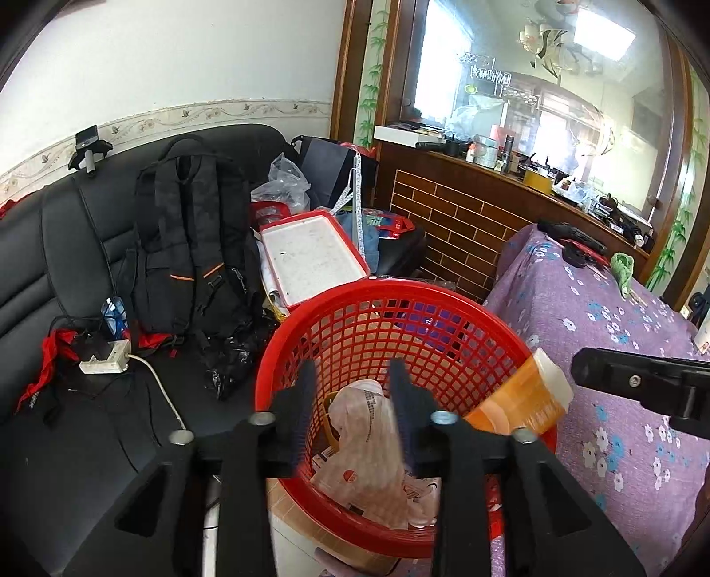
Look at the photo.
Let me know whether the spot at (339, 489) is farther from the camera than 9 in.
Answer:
Nope
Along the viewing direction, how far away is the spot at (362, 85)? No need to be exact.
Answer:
41 in
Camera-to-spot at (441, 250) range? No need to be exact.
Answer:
41 in
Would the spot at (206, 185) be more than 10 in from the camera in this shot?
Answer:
Yep
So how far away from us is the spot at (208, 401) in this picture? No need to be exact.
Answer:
19 in
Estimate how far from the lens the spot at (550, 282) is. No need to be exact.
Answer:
14 in
